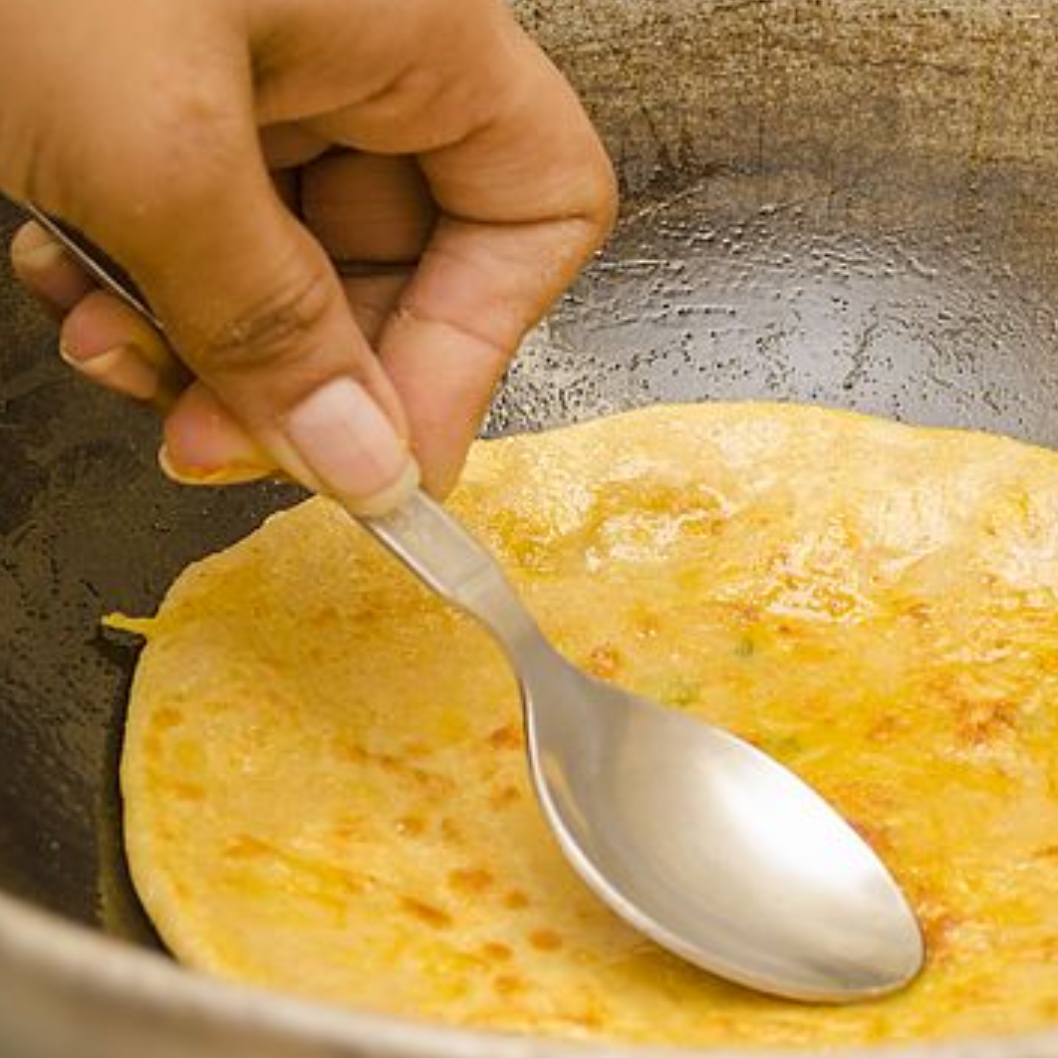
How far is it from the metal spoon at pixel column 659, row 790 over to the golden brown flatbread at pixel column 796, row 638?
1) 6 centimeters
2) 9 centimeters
1) 6 centimeters
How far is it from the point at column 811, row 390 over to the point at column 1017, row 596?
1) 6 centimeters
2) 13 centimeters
1) 6 centimeters
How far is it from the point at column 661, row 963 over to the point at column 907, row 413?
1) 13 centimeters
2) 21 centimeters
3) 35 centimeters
1) 13 centimeters
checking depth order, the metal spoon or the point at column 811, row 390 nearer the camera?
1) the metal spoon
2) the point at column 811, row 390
1) the metal spoon
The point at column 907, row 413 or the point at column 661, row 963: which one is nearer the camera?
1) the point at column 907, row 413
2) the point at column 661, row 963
2) the point at column 661, row 963
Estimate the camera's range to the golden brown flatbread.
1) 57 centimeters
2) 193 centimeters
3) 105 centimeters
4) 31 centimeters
1) 57 centimeters
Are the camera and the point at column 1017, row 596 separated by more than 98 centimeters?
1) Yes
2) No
2) No
